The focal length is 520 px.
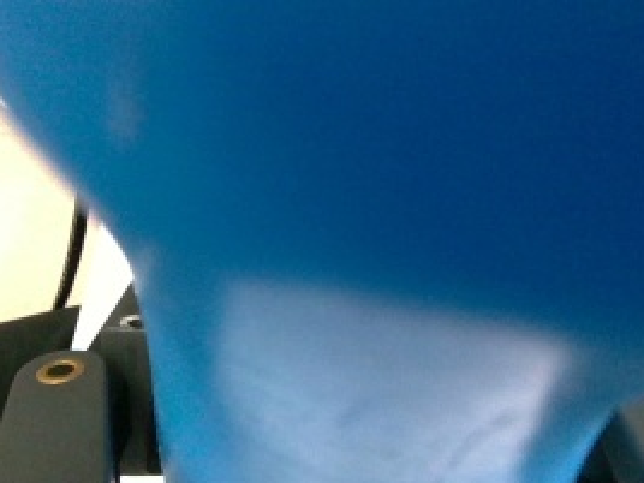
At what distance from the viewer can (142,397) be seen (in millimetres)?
80

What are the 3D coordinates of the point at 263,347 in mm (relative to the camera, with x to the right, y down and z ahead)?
(-7, 12, 56)

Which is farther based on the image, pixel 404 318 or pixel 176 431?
pixel 176 431

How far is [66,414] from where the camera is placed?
0.065 m

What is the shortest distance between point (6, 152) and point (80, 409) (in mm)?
1642

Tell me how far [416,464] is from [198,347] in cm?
3.1

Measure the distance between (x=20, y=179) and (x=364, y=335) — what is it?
60.69 inches

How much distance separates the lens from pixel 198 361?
0.201ft

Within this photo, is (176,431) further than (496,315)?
Yes

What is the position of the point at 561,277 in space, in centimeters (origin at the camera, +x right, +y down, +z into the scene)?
(2.1, 0.3, 4.8)

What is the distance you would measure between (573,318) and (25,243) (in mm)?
1323

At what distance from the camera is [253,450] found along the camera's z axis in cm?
6.6

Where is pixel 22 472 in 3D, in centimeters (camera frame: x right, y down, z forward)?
(-3.4, 2.6, 5.6)

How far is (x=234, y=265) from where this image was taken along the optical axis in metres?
0.051

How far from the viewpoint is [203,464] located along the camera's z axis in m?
0.072

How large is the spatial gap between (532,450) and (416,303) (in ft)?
0.096

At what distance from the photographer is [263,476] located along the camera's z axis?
0.068 metres

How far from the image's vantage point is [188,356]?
62mm

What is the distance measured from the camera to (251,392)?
61 mm

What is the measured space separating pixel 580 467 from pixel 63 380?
0.239ft
